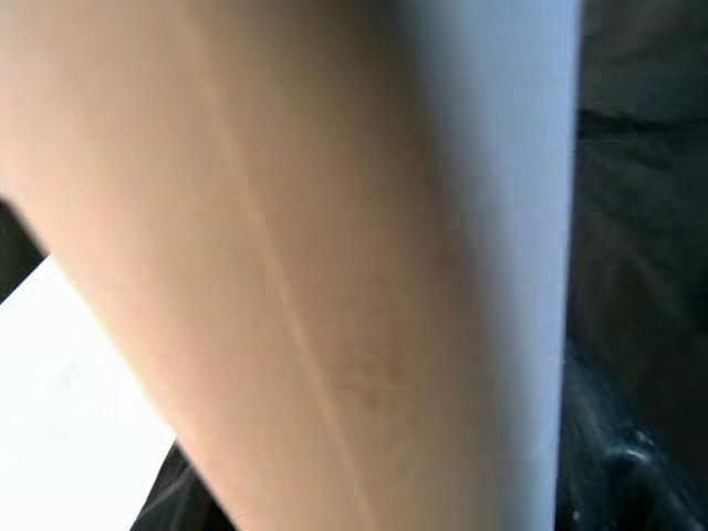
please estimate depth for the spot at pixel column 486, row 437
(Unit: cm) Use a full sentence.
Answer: The z-distance from the camera to the spot at pixel column 486, row 437 is 6.2 cm.
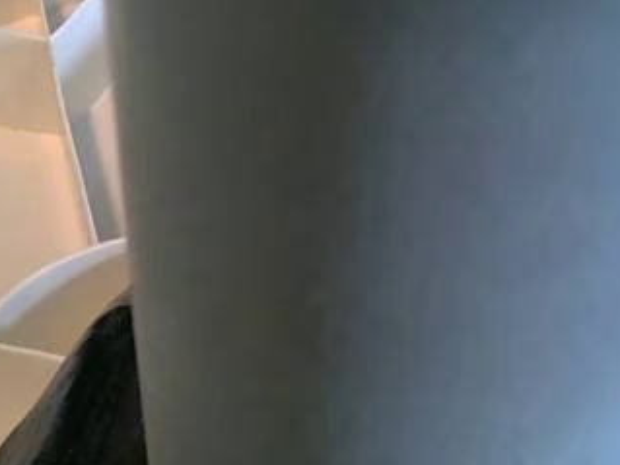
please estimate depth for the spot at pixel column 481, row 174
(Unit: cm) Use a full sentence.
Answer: The z-distance from the camera to the spot at pixel column 481, row 174 is 4.9 cm.
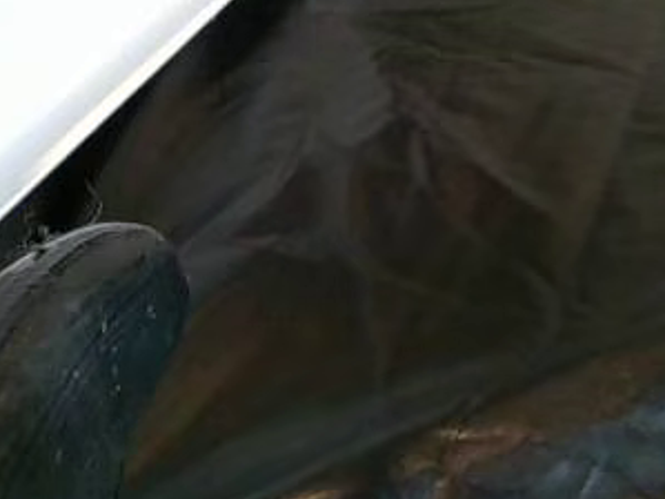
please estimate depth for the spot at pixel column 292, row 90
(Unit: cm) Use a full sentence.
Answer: The z-distance from the camera to the spot at pixel column 292, row 90 is 41.8 cm.
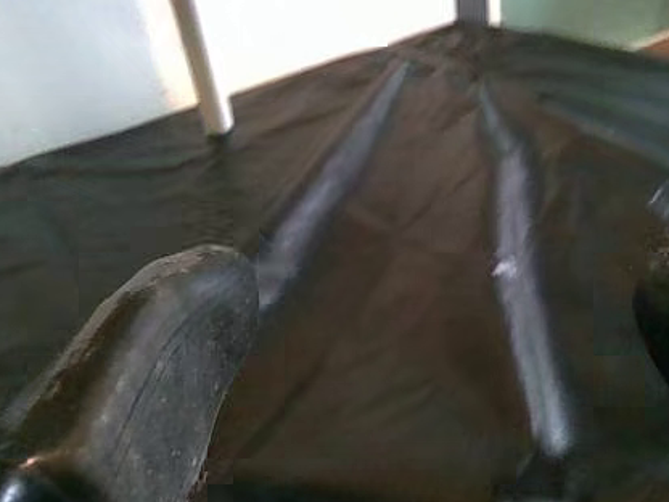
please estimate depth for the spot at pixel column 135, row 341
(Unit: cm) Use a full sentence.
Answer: The z-distance from the camera to the spot at pixel column 135, row 341 is 7.0 cm.
